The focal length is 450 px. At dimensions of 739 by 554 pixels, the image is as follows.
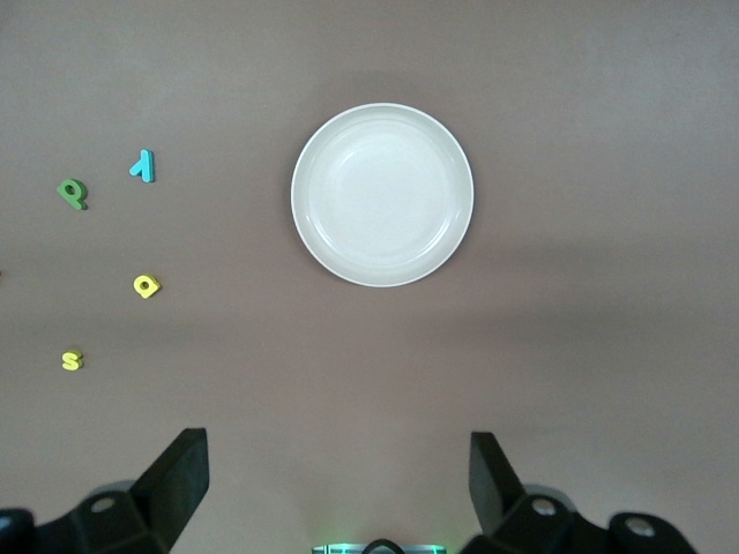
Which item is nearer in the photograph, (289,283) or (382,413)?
(289,283)

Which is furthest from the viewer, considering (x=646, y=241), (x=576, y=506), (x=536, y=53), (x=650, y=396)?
(x=576, y=506)

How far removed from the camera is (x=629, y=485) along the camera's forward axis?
0.617 m

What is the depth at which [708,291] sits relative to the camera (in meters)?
0.539

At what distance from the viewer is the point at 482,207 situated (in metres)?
0.512

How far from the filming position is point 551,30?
18.18 inches

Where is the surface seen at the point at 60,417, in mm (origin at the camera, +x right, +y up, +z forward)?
(-417, -185, 592)

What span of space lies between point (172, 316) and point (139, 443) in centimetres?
19.8

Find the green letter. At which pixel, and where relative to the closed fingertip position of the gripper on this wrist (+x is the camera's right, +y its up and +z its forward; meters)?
(73, 193), offset (-0.333, 0.158, 0.345)

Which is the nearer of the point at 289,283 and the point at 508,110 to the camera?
the point at 508,110

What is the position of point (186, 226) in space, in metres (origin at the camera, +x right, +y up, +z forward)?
(-0.217, 0.061, 0.520)

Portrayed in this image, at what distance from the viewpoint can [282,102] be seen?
48.2cm

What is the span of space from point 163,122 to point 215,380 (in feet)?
1.037

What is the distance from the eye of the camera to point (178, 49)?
0.467m

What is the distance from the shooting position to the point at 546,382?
0.573 metres

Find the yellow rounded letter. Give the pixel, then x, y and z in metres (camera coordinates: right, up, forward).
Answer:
(148, 286), at (-0.271, -0.010, 0.539)

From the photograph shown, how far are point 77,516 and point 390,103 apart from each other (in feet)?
1.510

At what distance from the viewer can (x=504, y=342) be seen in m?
0.558

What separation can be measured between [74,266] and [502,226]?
0.512 m

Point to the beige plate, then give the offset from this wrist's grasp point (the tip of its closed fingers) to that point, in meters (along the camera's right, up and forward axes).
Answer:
[382, 194], offset (0.022, 0.155, 0.341)
